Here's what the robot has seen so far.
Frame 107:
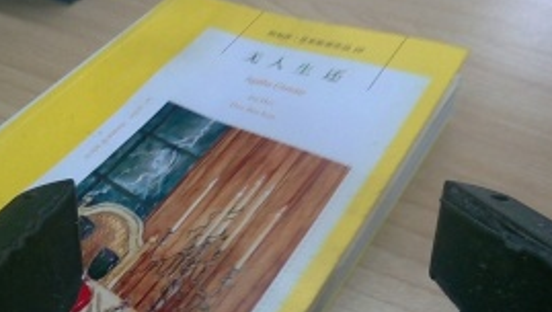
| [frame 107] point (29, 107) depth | 0.177 m |
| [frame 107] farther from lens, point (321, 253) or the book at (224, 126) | the book at (224, 126) |
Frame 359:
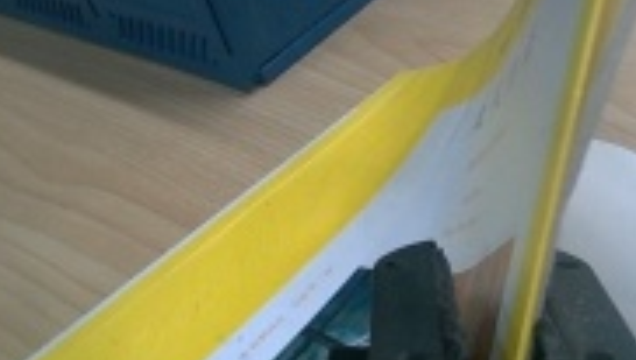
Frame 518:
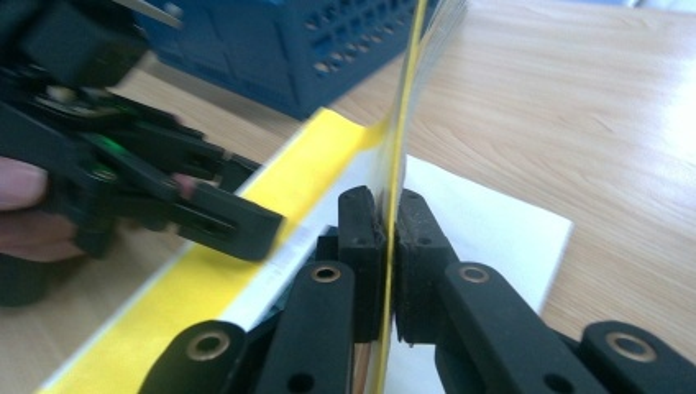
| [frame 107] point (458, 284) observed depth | 0.088 m |
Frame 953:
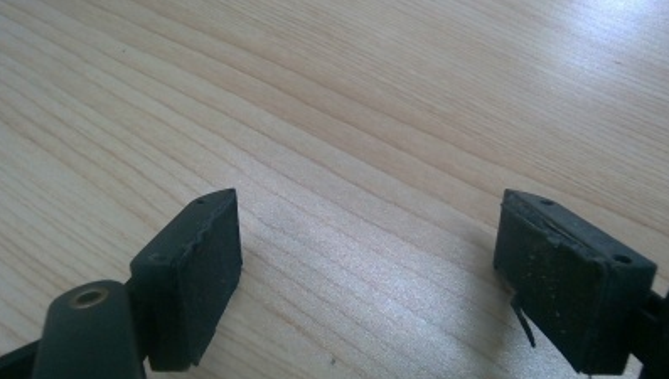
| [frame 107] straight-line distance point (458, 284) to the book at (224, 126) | 0.099 m |
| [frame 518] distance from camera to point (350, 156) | 0.203 m |
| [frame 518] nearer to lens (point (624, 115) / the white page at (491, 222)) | the white page at (491, 222) |
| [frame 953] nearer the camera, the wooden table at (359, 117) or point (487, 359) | point (487, 359) |
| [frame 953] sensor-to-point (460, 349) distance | 0.095 m |
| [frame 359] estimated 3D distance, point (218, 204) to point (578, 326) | 0.162 m |
